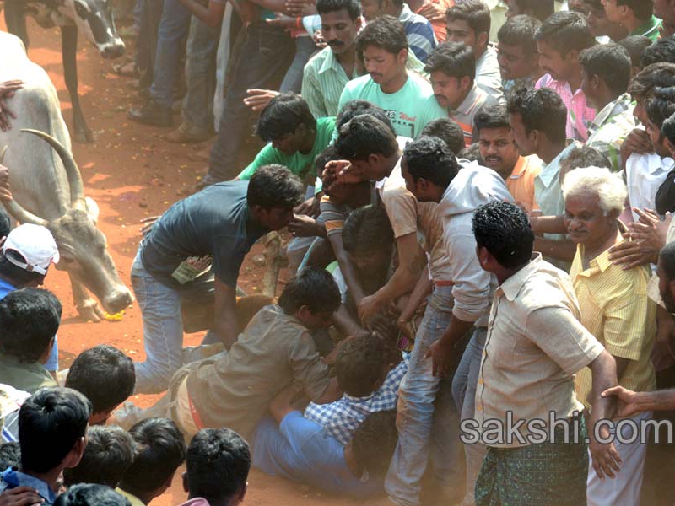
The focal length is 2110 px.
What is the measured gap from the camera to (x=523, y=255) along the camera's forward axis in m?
8.89

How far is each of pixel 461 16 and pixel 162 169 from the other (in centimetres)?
765

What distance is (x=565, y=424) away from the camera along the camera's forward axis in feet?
29.5

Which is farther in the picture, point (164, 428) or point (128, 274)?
point (128, 274)

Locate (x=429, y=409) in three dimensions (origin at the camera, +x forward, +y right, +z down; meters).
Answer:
(11.72, 0.51, 0.87)

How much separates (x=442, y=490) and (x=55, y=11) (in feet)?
42.6

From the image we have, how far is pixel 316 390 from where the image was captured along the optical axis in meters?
12.6

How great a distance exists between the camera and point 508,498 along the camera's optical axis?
9.22 meters

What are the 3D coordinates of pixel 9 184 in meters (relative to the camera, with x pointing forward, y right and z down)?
(18.58, -2.89, -0.61)

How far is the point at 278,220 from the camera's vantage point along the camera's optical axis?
12.3 metres

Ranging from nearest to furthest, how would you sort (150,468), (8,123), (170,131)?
(150,468) → (8,123) → (170,131)

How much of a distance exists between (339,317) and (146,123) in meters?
11.9

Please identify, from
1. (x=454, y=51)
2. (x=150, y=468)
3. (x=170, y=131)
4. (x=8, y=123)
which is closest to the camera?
(x=150, y=468)

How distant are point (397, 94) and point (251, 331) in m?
2.52

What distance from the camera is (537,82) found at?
49.0ft

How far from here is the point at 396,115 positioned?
14367 mm

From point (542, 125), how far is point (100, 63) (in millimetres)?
16622

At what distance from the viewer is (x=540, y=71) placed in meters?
15.7

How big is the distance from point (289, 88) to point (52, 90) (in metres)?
2.26

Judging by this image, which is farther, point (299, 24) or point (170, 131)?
point (170, 131)

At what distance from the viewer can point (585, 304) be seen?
10046mm

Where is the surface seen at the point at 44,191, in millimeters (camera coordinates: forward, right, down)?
(18189, -2530, -535)

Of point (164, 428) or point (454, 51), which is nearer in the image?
point (164, 428)
